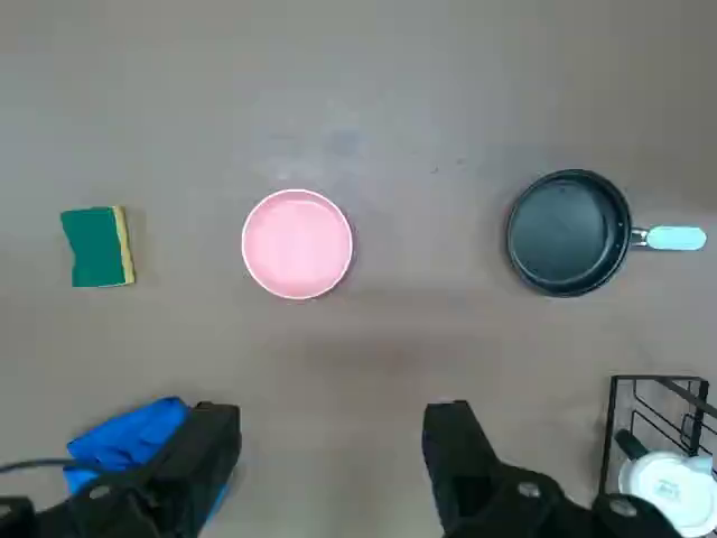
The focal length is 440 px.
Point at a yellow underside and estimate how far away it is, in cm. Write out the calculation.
Position in the image: (99, 248)
Opposite edges: (92, 207), (104, 286)
Apparent span = √((104 - 92)² + (286 - 207)²) = 80 px
Real span ≈ 10.2 cm
Depth = focal length · real span / apparent span = 440 · 10.2 / 80 = 56.1 cm
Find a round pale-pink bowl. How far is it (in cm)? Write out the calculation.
Position in the image: (297, 246)
Opposite edges: (297, 189), (297, 299)
Apparent span = 299 - 189 = 110 px
Real span ≈ 13.6 cm
Depth = focal length · real span / apparent span = 440 · 13.6 / 110 = 54.4 cm
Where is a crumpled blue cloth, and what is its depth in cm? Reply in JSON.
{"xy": [129, 438], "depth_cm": 60.3}
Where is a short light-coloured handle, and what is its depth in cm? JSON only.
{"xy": [677, 238], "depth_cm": 54.1}
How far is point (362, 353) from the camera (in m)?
0.60
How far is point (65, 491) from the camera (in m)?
0.64
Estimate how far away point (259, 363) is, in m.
0.61
